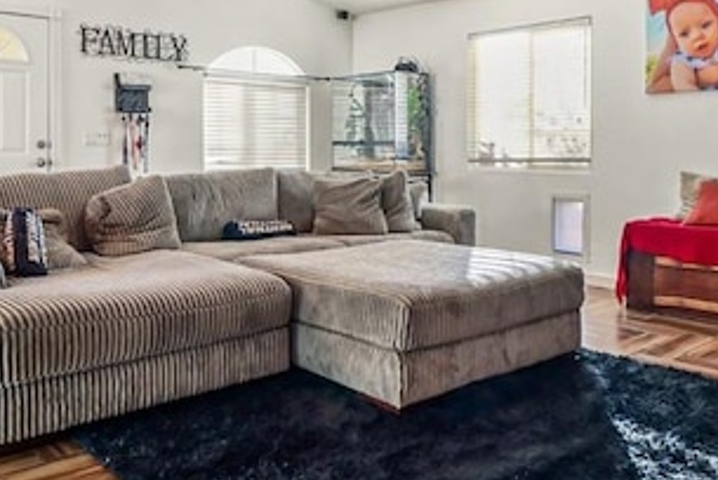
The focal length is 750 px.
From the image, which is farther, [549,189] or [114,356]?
[549,189]

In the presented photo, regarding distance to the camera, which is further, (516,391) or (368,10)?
(368,10)

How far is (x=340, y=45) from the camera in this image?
734cm

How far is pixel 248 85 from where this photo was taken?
6721 mm

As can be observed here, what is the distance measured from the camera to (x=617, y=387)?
333 centimetres

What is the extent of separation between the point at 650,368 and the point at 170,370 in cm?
221

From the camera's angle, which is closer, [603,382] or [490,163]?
[603,382]

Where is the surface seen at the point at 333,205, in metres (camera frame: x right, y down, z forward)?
(-0.17, -0.23, 4.87)

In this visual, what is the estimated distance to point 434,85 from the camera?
6703 mm

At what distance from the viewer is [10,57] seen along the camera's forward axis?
5339 mm

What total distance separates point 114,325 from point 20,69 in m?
3.45

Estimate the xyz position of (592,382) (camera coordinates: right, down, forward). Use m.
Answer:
(1.03, 0.62, 3.39)

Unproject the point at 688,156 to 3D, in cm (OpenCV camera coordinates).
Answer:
(225, -58, 513)

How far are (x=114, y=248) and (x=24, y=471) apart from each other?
1.58 meters

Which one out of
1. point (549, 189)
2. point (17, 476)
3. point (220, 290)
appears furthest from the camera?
point (549, 189)

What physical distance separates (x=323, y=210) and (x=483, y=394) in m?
2.01

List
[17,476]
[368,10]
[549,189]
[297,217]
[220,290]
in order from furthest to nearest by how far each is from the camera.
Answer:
[368,10] → [549,189] → [297,217] → [220,290] → [17,476]

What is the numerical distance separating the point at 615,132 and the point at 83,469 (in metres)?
4.36

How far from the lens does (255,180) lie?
189 inches

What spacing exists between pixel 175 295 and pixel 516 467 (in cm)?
141

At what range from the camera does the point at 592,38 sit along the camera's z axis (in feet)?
18.2

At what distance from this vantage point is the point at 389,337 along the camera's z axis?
2.91 metres

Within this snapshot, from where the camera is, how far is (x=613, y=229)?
220 inches
